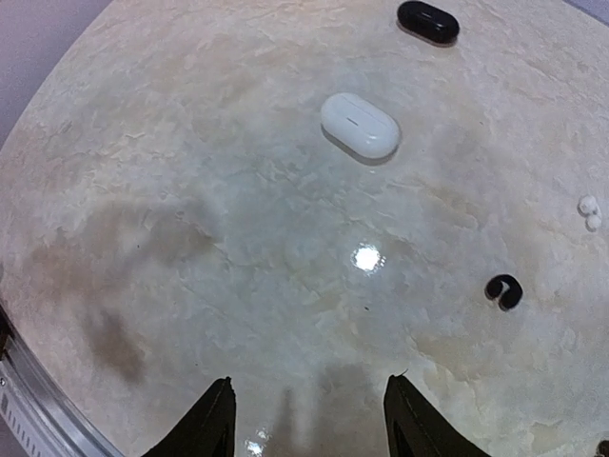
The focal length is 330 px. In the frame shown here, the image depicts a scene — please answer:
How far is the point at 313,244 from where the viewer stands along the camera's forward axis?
0.770ft

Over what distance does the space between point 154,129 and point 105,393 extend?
25.6cm

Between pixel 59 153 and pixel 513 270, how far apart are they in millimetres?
487

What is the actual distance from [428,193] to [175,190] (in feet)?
0.685

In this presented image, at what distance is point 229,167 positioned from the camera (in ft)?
0.866

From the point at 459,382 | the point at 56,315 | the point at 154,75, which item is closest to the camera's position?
the point at 459,382

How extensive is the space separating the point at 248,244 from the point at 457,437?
20.4 centimetres

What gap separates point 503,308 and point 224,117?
0.924 feet

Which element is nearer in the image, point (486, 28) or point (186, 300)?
point (186, 300)

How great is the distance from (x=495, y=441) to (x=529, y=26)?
1.376 feet

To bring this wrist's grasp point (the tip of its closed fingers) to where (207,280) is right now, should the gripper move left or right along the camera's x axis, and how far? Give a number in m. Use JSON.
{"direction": "left", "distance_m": 0.076}

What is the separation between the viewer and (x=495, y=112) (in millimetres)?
242

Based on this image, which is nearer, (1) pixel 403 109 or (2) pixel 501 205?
(2) pixel 501 205

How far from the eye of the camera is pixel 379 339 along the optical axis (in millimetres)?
209

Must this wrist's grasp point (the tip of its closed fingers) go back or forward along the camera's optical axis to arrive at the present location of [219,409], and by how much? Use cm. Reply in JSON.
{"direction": "back", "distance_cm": 1.7}

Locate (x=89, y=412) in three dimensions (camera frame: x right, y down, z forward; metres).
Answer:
(-0.201, 0.173, 0.221)

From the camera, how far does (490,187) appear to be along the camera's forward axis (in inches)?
8.86

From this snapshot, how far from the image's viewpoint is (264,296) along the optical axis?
0.753ft

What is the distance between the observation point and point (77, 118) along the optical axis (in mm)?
326

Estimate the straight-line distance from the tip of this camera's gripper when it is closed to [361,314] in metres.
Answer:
0.128

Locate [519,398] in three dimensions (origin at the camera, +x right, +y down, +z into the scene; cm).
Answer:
(15.5, 12.5, 17.8)

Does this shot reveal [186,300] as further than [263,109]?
No

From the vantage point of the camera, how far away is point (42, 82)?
0.406 metres

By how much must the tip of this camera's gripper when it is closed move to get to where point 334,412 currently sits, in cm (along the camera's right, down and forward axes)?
(1.9, 7.5, 10.6)

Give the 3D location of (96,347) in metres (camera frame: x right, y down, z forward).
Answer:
(-0.190, 0.109, 0.238)

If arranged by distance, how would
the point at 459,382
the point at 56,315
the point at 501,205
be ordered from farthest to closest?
the point at 56,315
the point at 501,205
the point at 459,382

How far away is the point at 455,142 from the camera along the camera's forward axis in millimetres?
240
